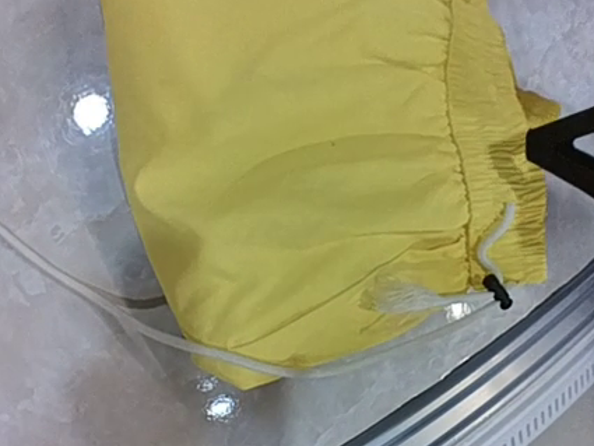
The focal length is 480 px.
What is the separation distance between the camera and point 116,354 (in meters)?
0.259

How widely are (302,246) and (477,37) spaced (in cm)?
17.1

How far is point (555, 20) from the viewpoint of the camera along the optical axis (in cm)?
36.9

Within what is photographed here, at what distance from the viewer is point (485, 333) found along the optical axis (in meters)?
0.362

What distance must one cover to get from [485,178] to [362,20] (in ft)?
0.362

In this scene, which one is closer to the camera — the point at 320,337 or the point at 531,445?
the point at 320,337

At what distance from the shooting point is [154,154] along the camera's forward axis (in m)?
0.215

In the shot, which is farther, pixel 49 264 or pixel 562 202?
pixel 562 202

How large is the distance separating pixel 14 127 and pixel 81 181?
1.97 inches

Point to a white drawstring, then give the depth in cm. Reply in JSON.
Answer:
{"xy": [506, 221], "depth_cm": 25.0}

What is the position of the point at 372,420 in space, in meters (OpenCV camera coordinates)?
(0.055, 0.145, 0.328)

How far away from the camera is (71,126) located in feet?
0.791

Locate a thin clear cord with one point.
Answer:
(25, 255)

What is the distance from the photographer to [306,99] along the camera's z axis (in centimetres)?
23.8

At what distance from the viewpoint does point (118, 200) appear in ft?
0.834

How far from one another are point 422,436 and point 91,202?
0.982 ft

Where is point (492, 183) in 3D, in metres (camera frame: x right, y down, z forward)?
(0.109, -0.023, 0.250)

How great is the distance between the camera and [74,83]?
0.784ft
